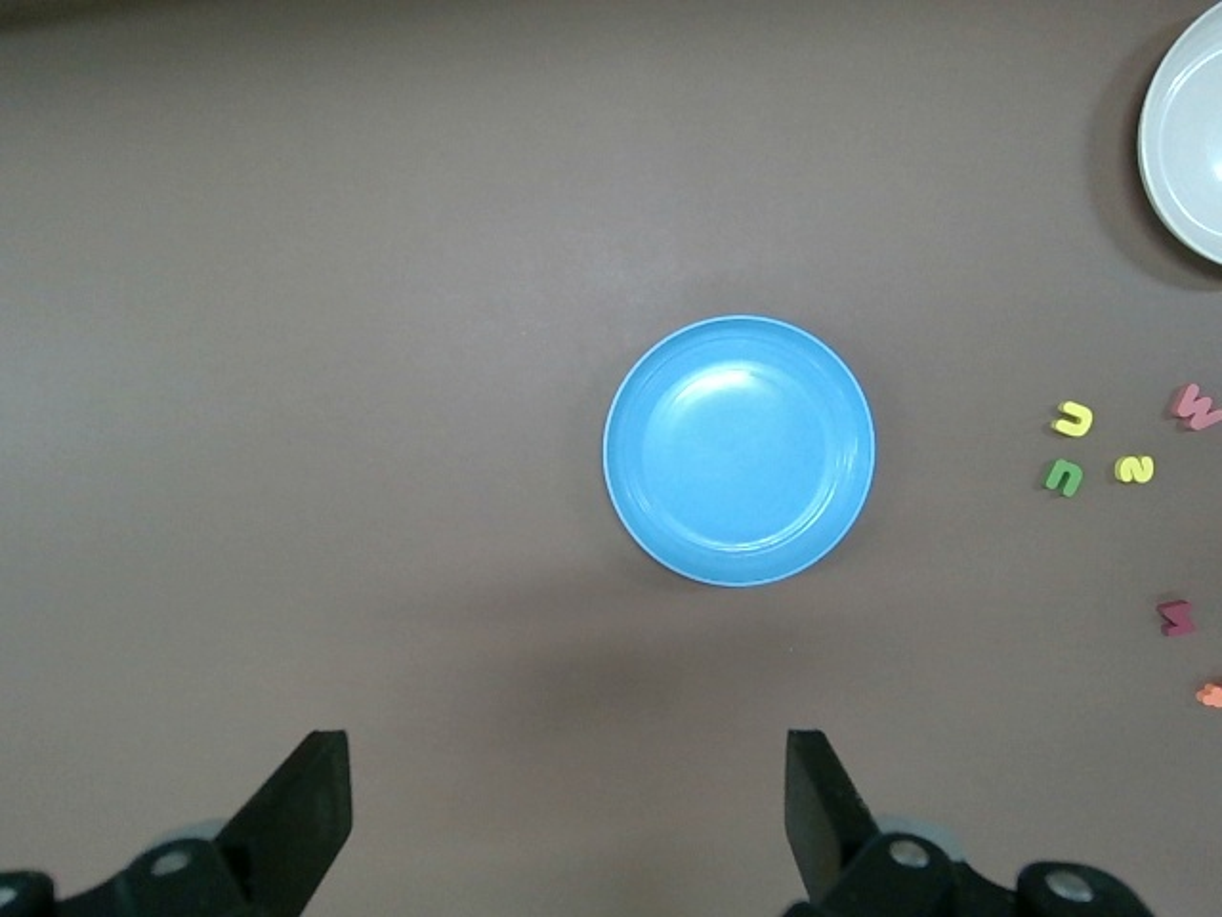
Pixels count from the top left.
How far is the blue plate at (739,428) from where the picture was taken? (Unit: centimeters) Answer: 55.4 cm
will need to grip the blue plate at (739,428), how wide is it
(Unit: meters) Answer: 0.196 m
